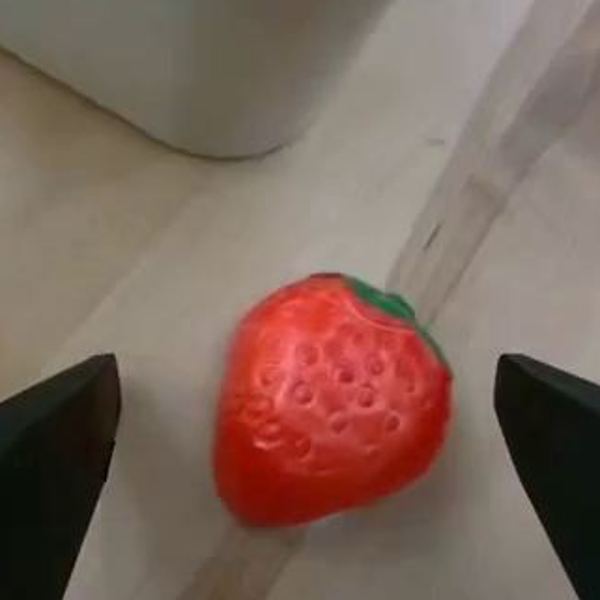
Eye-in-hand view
- need width of the red strawberry at pixel (329, 395)
Give it in inches. Leave out the unit.
= 1.5
- camera to the red strawberry at pixel (329, 395) distance pls
Give it in inches. Leave out the unit.
= 3.7
